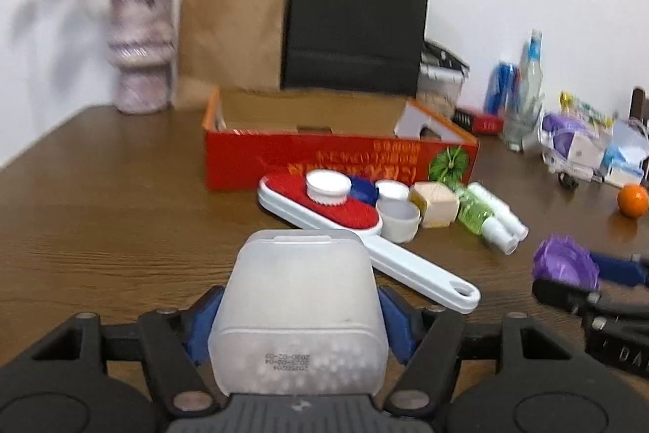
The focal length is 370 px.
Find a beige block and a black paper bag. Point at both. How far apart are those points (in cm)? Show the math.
Beige block: at (436, 205), depth ≈ 35.6 cm
Black paper bag: at (354, 24), depth ≈ 60.5 cm
Offset in the image plane ≈ 32.3 cm
Depth offset = 60.5 - 35.6 = 24.9 cm
Distance = sqrt(offset in the image plane^2 + depth offset^2) = sqrt(32.3^2 + 24.9^2) = 40.8 cm
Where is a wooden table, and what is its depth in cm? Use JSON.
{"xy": [81, 218], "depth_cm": 32.6}
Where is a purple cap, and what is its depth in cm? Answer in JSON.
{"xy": [565, 262], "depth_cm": 19.4}
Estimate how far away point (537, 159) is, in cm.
63.4
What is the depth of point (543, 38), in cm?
72.5
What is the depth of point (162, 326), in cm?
9.0
